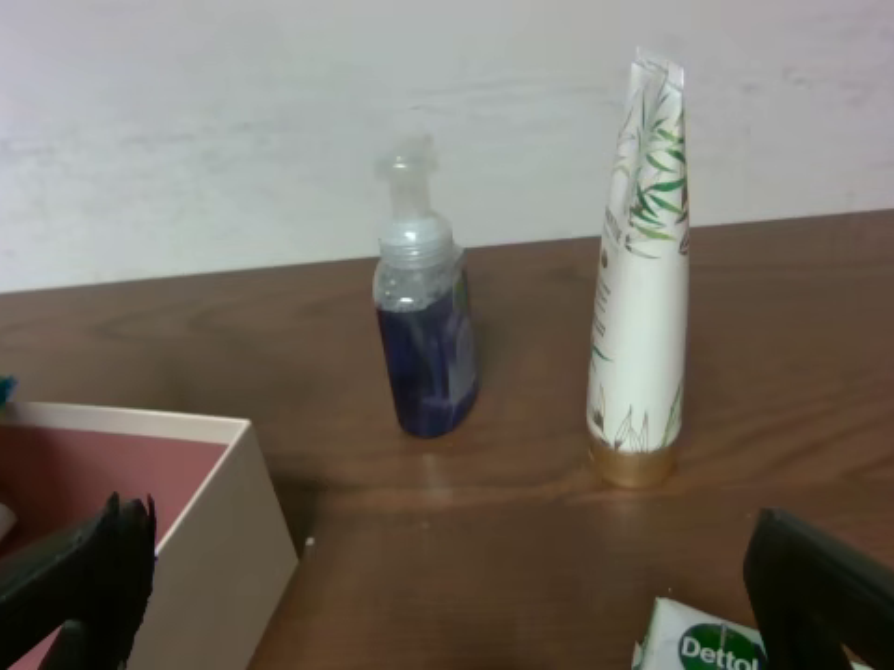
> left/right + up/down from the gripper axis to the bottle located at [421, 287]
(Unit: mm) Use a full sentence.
The sideways and vertical offset from the gripper's axis to the bottle located at [421, 287] is 15 mm left and 42 mm down.
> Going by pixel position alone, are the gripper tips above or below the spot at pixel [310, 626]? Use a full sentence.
The gripper tips appear above the spot at pixel [310, 626] in the frame.
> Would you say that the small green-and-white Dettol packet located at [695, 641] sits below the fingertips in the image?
Yes.
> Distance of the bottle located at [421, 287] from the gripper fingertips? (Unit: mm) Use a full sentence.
The gap between the jaw tips and the bottle located at [421, 287] is about 239 mm.
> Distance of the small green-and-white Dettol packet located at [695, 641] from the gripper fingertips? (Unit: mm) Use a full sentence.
The gap between the jaw tips and the small green-and-white Dettol packet located at [695, 641] is about 169 mm.
